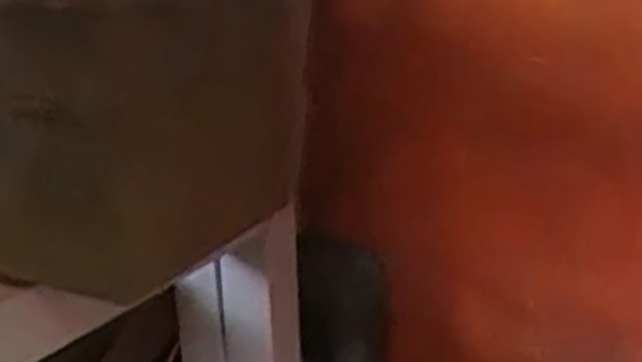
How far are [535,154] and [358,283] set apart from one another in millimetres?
185

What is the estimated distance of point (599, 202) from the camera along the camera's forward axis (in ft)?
2.070

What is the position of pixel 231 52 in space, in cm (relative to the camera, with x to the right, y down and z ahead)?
(-4.1, -5.9, 43.5)

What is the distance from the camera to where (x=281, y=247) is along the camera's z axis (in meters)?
0.668

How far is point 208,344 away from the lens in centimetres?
66.9

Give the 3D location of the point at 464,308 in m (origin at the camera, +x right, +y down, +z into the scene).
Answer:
(0.106, 0.094, 0.709)

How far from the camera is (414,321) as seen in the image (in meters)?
0.742

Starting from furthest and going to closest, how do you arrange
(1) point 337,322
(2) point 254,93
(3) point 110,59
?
(1) point 337,322
(2) point 254,93
(3) point 110,59

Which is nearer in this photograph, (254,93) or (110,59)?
(110,59)

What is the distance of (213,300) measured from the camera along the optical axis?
2.129 feet

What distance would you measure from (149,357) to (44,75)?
1.026ft

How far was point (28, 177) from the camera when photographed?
415 millimetres

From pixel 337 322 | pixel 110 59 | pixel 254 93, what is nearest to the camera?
pixel 110 59

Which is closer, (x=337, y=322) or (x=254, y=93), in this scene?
(x=254, y=93)

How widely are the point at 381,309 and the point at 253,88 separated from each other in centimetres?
34.4

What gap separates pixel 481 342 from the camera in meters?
0.720

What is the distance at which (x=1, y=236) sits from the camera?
435 millimetres

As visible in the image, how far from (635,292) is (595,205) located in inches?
2.49

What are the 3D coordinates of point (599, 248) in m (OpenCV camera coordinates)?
(0.183, 0.045, 0.636)

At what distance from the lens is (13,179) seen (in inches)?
16.48

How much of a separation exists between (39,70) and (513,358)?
44.8cm

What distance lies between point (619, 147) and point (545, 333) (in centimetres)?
15.0
